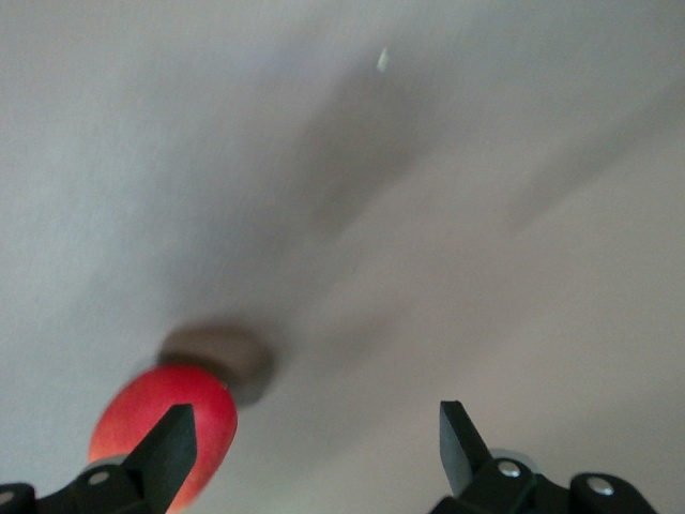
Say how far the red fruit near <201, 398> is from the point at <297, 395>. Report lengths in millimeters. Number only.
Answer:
70
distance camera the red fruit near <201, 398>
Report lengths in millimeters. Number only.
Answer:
231
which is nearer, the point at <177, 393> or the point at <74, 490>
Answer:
point at <74, 490>
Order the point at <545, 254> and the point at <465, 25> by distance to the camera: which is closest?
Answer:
point at <465, 25>
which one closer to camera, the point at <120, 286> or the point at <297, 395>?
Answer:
point at <120, 286>
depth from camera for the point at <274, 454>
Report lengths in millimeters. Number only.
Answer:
315
